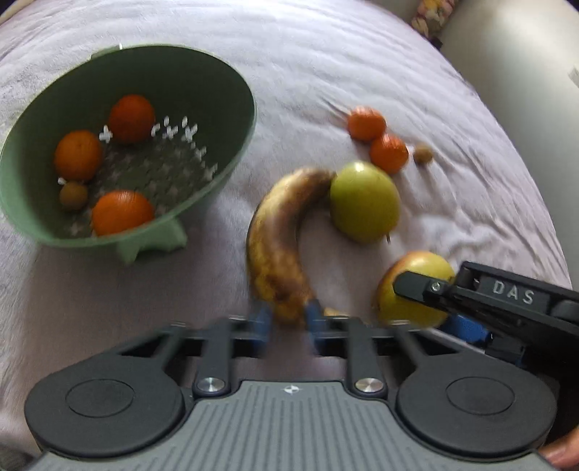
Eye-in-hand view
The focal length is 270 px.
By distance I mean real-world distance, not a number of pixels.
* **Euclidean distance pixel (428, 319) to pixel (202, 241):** 18 cm
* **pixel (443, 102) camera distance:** 49 cm
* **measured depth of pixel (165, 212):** 20 cm
